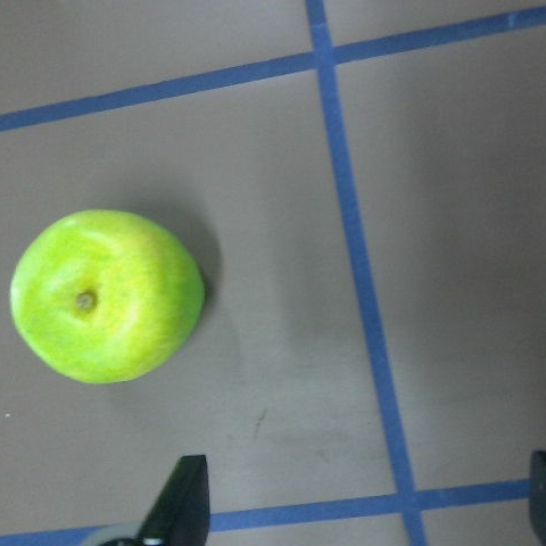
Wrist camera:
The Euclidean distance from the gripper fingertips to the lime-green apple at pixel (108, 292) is 13.8 centimeters.
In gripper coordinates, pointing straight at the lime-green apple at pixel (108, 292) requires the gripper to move up.
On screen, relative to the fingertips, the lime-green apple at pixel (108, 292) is higher.
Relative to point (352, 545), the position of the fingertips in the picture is higher.
